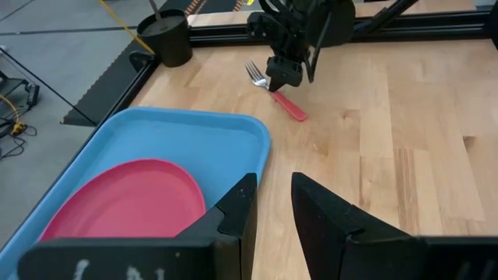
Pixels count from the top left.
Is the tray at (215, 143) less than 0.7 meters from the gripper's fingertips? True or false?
True.
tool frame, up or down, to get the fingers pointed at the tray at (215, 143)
Down.
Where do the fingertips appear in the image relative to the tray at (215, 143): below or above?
Below.
